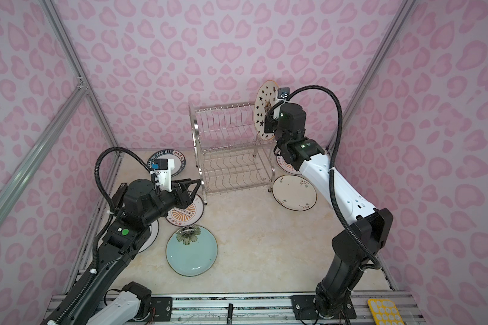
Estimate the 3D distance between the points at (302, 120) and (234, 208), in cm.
53.7
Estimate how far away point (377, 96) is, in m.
0.921
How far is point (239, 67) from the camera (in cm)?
93.4
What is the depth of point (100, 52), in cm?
87.8
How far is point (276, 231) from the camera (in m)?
0.930
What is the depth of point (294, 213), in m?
0.984
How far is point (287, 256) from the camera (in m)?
0.868
